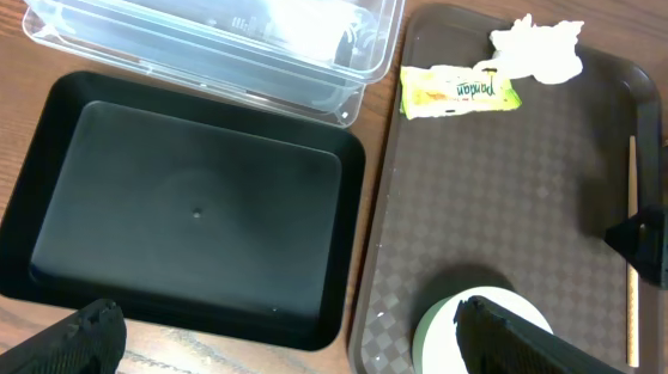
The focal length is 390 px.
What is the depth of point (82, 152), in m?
0.342
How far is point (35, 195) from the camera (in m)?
0.315
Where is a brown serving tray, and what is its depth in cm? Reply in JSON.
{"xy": [502, 200], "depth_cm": 39.0}
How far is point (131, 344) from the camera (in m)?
0.315
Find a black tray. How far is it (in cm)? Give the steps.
Position in the image: (180, 216)
Edges: (18, 179), (352, 239)
Apparent size = sqrt((352 - 18)**2 + (239 - 179)**2) = 339 px
Physical size ~ 27.7 cm
Distance from the camera = focal length * physical size / apparent size = 390 * 27.7 / 339 = 31.9 cm
